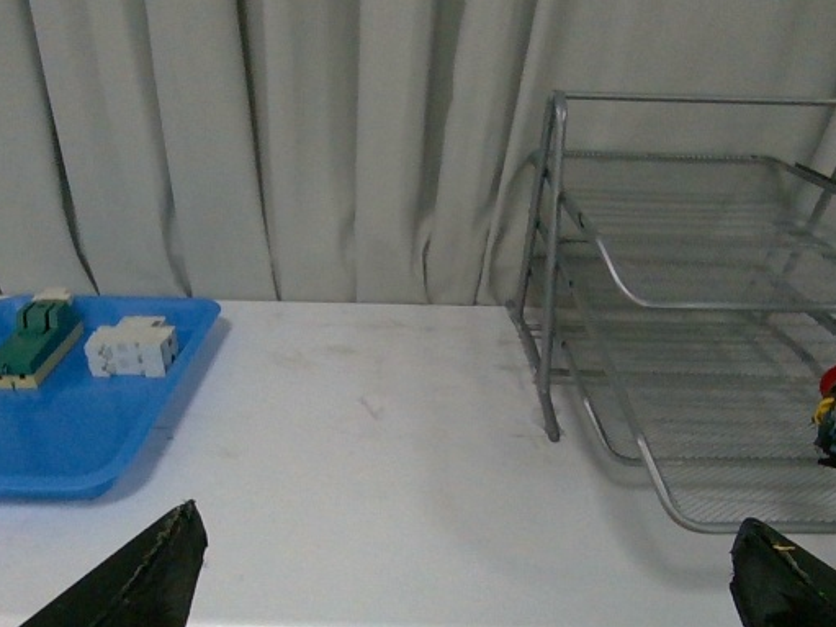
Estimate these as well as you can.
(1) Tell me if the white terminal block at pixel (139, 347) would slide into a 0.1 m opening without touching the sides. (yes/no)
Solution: Yes.
